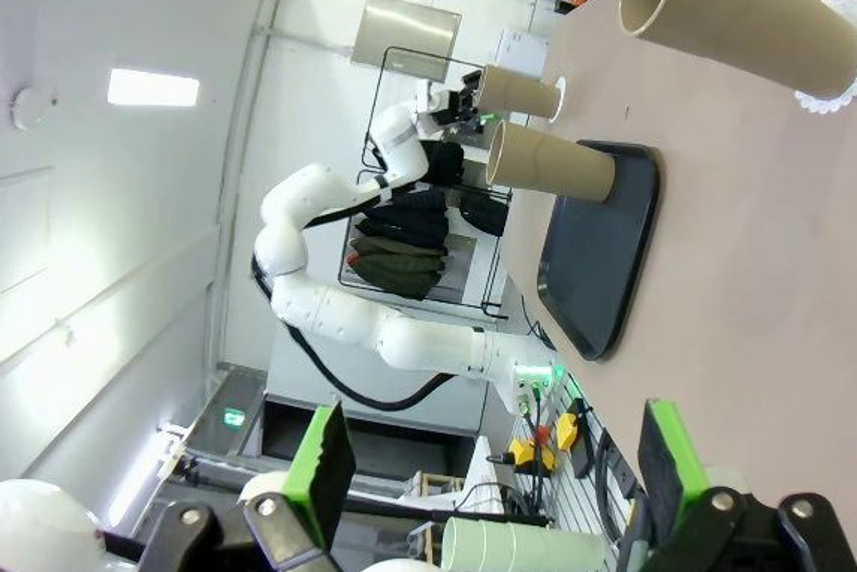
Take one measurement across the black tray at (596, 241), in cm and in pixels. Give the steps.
True size ≈ 26.5 cm
Edge pixels: (571, 339), (623, 144)
Size in the image = √((623 - 571)² + (339 - 144)²) = 202 px
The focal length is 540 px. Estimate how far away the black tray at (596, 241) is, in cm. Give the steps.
Distance = focal length × true size / size in the image = 540 × 26.5 / 202 = 70.8 cm
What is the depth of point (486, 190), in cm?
443.8
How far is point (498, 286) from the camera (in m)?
4.718
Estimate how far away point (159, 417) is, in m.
3.456
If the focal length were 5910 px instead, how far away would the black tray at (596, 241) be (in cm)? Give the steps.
Distance = focal length × true size / size in the image = 5910 × 26.5 / 202 = 775.3 cm
